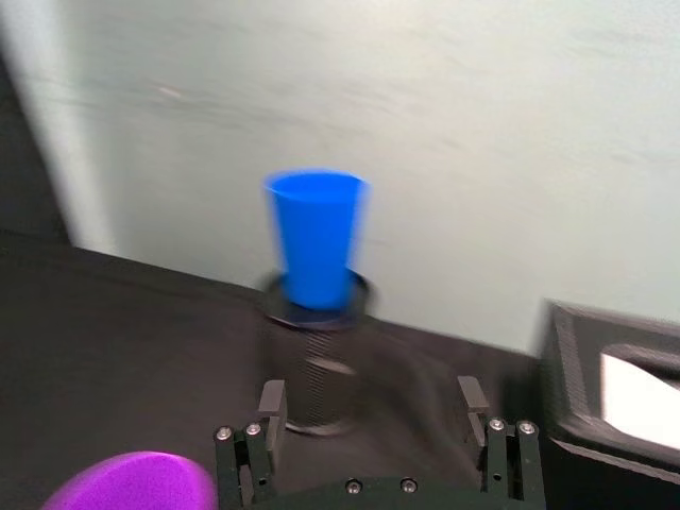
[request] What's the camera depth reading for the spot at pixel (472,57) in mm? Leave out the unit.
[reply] 576
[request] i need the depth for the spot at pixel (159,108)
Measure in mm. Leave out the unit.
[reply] 786
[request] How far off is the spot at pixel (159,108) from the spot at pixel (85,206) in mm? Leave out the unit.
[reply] 346
